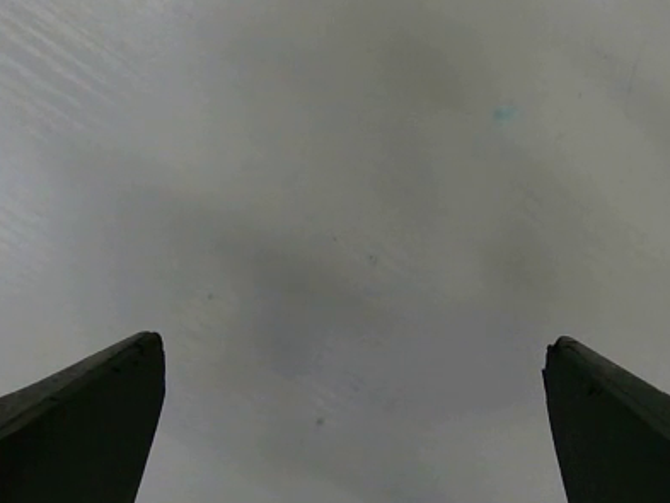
The distance from the camera to point 483,445 is 25 centimetres.
Looking through the camera, point 459,72 is about 20 centimetres away.
The vector from point 621,479 to point 253,195 has a length of 13 centimetres.
distance from point 483,445 to point 459,72 is roughly 14 centimetres
Seen from the camera, point 331,362 lies at a depth of 23 centimetres.
Of point 28,120 and point 621,479, the more distant from the viewpoint is point 28,120.
Point 253,195 lies at roughly 20 centimetres from the camera.
Point 268,144 lies at roughly 20 centimetres from the camera.
